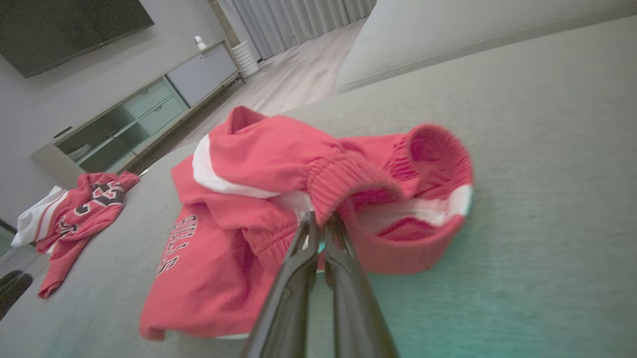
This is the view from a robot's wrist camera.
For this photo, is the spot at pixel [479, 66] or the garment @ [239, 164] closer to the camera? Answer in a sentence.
Between the spot at pixel [479, 66] and the garment @ [239, 164], the lens is nearest to the garment @ [239, 164].

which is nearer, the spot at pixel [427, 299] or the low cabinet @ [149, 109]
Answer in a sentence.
Depth-wise, of the spot at pixel [427, 299] and the low cabinet @ [149, 109], the nearer is the spot at pixel [427, 299].

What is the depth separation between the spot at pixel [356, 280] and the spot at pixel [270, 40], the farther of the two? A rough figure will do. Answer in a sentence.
Subtracting the depth of the spot at pixel [356, 280] from that of the spot at pixel [270, 40] gives 137 inches.

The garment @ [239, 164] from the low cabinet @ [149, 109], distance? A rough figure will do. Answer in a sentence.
Going straight from the garment @ [239, 164] to the low cabinet @ [149, 109] covers 89 inches.

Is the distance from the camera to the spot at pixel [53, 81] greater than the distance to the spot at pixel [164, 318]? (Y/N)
Y.

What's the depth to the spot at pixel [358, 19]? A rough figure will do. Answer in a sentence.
The camera is separated from the spot at pixel [358, 19] by 121 inches.

